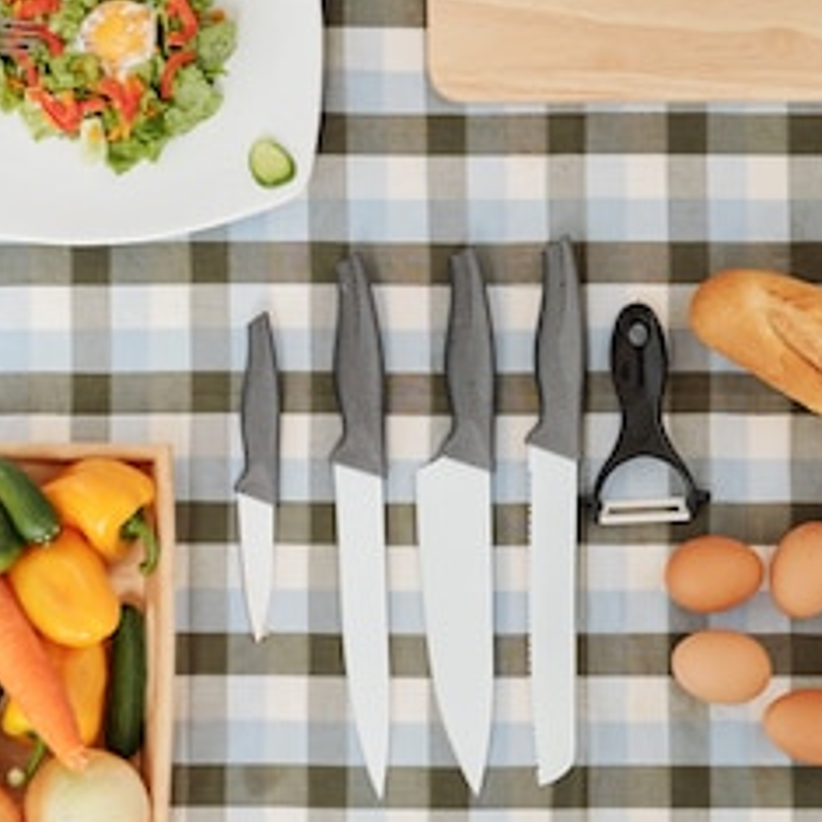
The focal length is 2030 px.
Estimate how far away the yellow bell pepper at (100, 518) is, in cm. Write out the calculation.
Edges: (43, 489), (155, 489)
Physical size ≈ 6.5 cm
Size in pixels = 155 − 43 = 112 px
Distance from the camera = focal length × physical size ÷ size in pixels = 2030 × 6.5 ÷ 112 = 117.8 cm
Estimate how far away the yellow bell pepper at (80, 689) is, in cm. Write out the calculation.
Edges: (2, 702), (105, 702)
Physical size ≈ 6.0 cm
Size in pixels = 105 − 2 = 103 px
Distance from the camera = focal length × physical size ÷ size in pixels = 2030 × 6.0 ÷ 103 = 118.3 cm
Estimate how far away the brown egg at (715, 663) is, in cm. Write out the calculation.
Edges: (670, 666), (772, 666)
Physical size ≈ 6.1 cm
Size in pixels = 772 − 670 = 102 px
Distance from the camera = focal length × physical size ÷ size in pixels = 2030 × 6.1 ÷ 102 = 121.4 cm
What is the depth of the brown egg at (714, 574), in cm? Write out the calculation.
Edges: (664, 574), (764, 574)
Physical size ≈ 6.0 cm
Size in pixels = 764 − 664 = 100 px
Distance from the camera = focal length × physical size ÷ size in pixels = 2030 × 6.0 ÷ 100 = 121.8 cm
